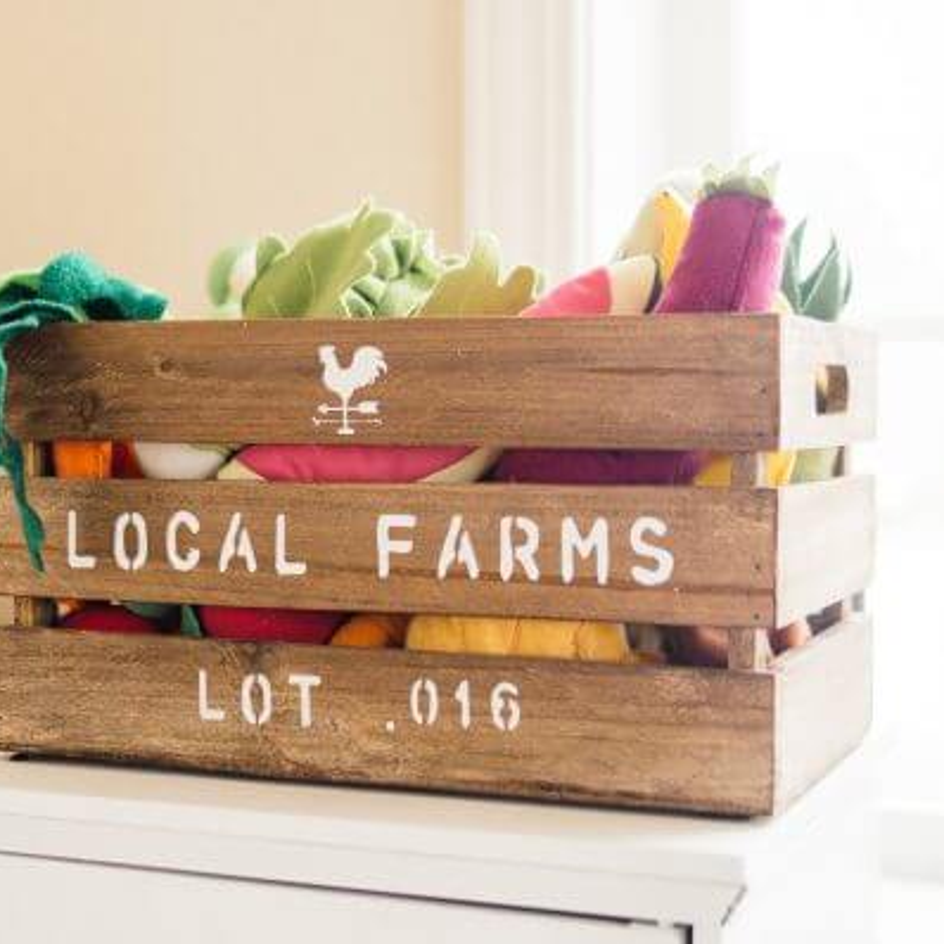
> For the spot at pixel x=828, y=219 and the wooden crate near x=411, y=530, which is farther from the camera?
The spot at pixel x=828, y=219.
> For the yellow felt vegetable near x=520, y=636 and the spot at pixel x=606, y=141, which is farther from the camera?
The spot at pixel x=606, y=141.
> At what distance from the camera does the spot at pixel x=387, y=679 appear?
The spot at pixel x=387, y=679 sits about 0.998 m away.
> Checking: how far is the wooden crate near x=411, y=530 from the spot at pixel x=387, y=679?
0.059 m
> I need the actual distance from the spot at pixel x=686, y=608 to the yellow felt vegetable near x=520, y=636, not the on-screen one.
It comes to 0.071 m.
